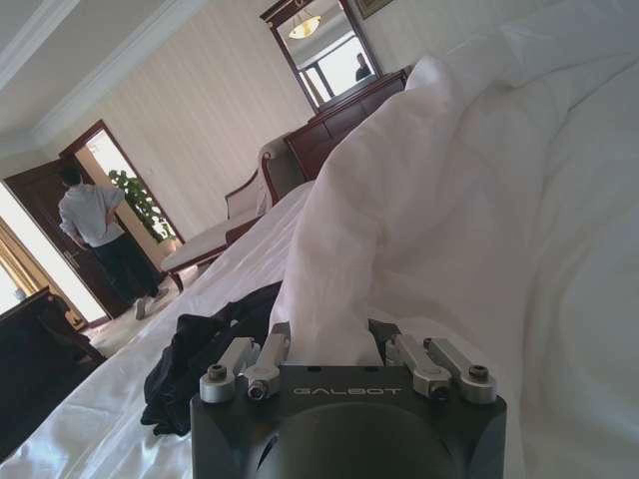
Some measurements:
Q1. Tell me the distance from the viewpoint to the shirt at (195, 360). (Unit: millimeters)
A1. Its depth is about 616 mm.

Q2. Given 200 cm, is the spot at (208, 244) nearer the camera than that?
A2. no

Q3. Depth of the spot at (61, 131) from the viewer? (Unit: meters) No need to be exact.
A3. The camera is 4.64 m from the spot at (61, 131).

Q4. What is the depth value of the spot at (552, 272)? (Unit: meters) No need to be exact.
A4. 0.34 m, roughly.

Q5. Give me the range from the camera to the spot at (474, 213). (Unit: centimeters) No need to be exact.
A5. Roughly 30 cm from the viewpoint.

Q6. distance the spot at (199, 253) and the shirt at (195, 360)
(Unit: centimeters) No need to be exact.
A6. Straight line: 355 cm.

